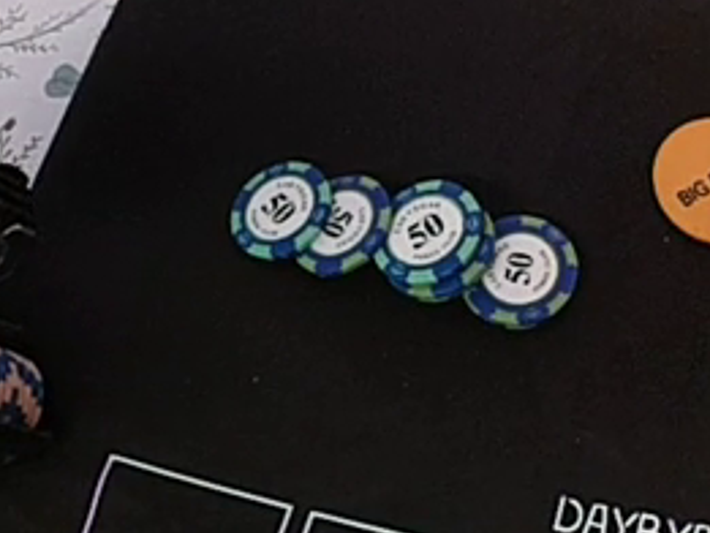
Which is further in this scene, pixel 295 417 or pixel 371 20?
pixel 371 20

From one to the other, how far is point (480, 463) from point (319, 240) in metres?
0.097

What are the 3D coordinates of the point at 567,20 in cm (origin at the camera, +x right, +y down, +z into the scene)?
(8.3, -9.7, 35.0)

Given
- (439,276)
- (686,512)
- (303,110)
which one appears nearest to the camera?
(686,512)

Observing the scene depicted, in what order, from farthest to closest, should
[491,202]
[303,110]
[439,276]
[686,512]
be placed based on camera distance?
[303,110]
[491,202]
[439,276]
[686,512]

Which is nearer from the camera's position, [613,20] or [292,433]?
[292,433]

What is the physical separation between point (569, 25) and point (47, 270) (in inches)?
8.83

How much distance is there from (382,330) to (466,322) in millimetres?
29

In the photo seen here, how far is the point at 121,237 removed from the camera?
34.7cm

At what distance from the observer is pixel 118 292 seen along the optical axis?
0.339 m

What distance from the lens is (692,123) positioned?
31.9cm

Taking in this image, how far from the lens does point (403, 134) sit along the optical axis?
34.3 centimetres

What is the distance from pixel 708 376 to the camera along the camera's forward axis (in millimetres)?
282

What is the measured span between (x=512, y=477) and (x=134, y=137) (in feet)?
0.648

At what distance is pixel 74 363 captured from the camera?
1.085 feet

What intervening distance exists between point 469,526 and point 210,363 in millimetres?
106

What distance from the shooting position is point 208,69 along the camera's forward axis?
369 millimetres

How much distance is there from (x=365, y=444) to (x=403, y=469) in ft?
0.050

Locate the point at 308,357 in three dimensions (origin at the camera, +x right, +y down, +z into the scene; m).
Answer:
(-0.016, 0.031, 0.314)

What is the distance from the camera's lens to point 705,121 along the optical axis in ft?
1.046

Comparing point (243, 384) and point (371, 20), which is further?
point (371, 20)

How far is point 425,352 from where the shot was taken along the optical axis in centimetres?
30.6

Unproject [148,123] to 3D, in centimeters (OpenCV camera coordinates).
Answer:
(-8.2, -5.8, 36.4)
